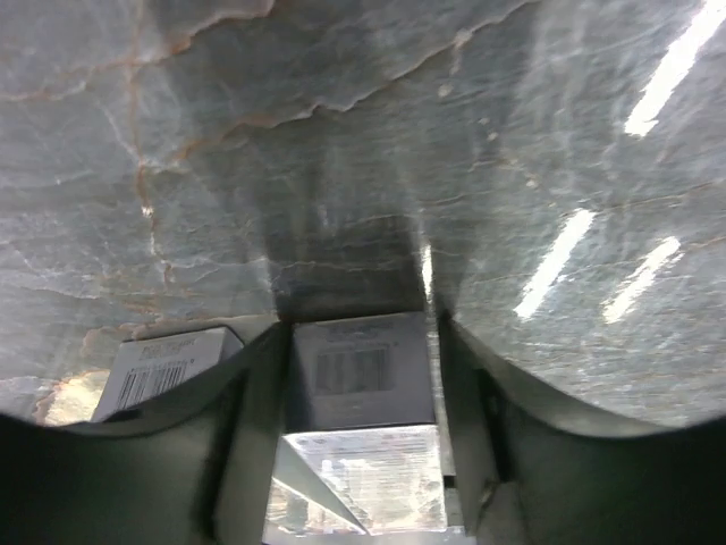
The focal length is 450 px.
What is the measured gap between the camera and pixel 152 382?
143 millimetres

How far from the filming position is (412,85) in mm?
84

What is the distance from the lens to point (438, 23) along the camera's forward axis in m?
0.075

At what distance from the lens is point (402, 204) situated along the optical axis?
0.108 meters

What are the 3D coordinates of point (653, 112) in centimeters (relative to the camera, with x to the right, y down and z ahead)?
(5.7, -3.2, 8.8)

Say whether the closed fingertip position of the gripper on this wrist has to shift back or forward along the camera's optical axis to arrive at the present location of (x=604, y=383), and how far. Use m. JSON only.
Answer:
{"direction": "forward", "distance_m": 0.035}

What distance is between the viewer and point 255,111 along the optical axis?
0.088m

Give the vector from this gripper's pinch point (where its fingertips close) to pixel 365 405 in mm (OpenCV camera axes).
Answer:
(1, 17, -28)

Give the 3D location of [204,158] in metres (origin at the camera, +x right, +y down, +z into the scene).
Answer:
(-0.036, -0.025, 0.097)

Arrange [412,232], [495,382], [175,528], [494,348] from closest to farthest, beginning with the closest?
1. [175,528]
2. [495,382]
3. [412,232]
4. [494,348]

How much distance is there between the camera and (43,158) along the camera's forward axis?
0.097 metres

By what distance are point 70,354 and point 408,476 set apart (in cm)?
13.3

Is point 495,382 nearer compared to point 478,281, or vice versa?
point 495,382

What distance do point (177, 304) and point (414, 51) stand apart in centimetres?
10.5

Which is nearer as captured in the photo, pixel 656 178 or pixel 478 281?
pixel 656 178

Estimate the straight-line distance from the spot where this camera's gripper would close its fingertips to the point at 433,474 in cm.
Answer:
5.6

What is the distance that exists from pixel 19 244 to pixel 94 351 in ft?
0.193

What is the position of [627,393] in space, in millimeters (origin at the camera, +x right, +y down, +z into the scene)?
(113, 52, 192)

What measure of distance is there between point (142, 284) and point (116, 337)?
1.48 inches

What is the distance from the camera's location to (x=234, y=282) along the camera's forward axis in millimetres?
131

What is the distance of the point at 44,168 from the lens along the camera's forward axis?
99 millimetres

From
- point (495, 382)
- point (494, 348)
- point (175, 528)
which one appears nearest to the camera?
point (175, 528)

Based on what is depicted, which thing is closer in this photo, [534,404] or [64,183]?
[534,404]

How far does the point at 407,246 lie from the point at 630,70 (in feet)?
0.202

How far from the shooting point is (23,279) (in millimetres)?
131

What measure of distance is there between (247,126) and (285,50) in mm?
18

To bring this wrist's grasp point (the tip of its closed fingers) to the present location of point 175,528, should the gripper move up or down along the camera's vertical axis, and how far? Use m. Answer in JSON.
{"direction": "down", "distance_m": 0.020}
